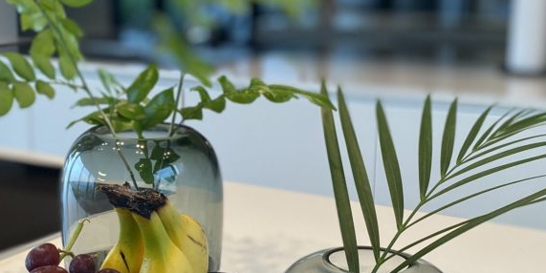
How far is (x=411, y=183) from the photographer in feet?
2.57

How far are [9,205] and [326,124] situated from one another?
75 centimetres

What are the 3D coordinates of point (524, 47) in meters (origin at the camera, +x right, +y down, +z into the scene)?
(0.70, -0.25, 2.45)

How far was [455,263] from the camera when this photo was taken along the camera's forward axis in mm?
1019

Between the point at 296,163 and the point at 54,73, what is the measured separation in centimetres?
52

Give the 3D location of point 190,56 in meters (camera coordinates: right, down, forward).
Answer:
(-0.03, -0.03, 0.33)

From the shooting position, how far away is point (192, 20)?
0.33m

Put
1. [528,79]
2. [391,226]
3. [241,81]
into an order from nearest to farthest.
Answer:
[391,226]
[241,81]
[528,79]

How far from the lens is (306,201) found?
120 cm

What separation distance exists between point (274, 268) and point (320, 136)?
0.18m

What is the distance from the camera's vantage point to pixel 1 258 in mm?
996

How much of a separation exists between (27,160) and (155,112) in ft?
3.34

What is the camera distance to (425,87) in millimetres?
2191

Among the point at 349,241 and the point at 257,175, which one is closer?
the point at 349,241

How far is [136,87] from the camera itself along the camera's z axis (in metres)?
0.64

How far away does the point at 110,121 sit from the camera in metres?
0.67

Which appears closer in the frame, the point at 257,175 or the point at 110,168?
the point at 110,168

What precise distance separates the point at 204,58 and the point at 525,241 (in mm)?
851

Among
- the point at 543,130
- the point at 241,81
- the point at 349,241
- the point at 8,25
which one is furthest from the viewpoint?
the point at 241,81

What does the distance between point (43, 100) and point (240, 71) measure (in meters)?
1.26

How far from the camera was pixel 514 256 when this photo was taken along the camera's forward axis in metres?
1.06

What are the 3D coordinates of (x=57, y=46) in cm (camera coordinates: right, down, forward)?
(-16, -7, 61)

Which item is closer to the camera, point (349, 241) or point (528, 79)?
point (349, 241)
